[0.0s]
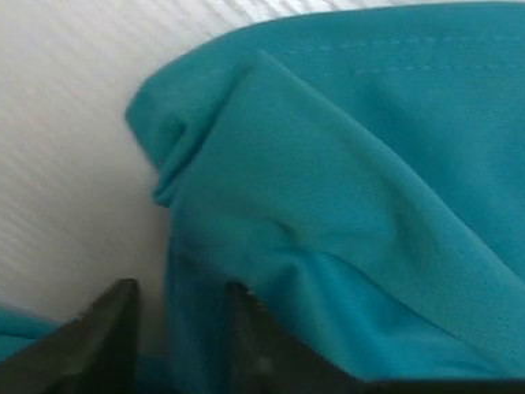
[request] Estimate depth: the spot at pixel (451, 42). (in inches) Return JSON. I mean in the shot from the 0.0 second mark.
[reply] {"value_in": 5.6}
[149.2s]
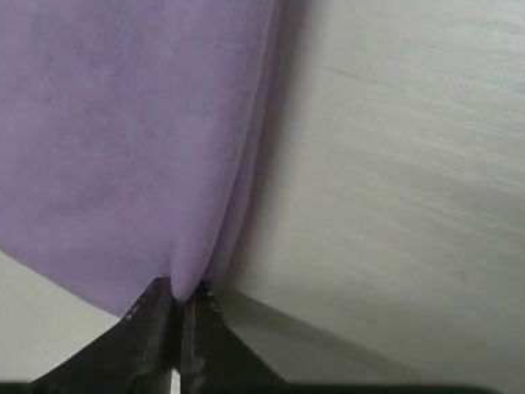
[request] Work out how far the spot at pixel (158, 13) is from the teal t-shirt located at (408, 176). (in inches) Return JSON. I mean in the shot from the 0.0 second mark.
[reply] {"value_in": 2.9}
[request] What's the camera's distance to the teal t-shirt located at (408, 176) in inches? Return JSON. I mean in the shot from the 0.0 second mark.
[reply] {"value_in": 5.5}
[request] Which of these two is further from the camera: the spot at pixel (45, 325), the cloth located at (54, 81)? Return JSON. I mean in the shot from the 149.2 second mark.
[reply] {"value": "spot at pixel (45, 325)"}
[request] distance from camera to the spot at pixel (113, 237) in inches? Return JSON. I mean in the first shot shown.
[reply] {"value_in": 5.6}
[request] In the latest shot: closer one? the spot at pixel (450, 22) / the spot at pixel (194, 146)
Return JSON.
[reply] {"value": "spot at pixel (450, 22)"}
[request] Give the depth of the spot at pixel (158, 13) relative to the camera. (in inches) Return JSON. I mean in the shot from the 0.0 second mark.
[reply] {"value_in": 5.3}
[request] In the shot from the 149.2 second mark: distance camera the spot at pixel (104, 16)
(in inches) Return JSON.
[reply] {"value_in": 5.6}
